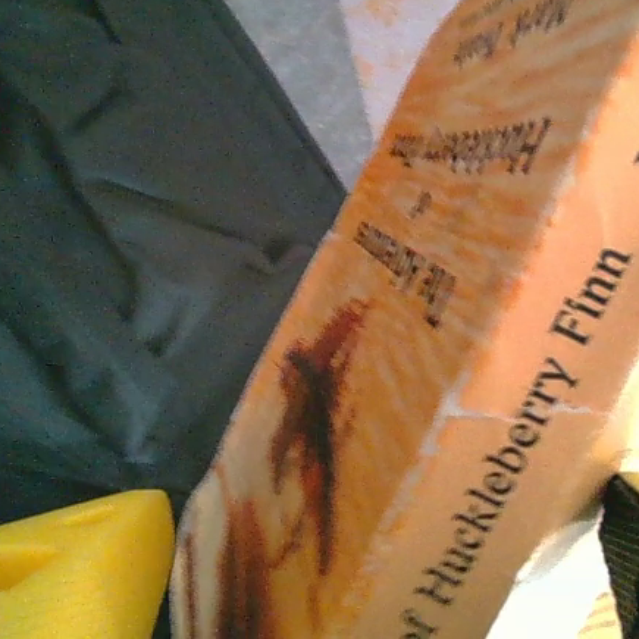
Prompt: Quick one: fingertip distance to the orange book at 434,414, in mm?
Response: 26 millimetres.

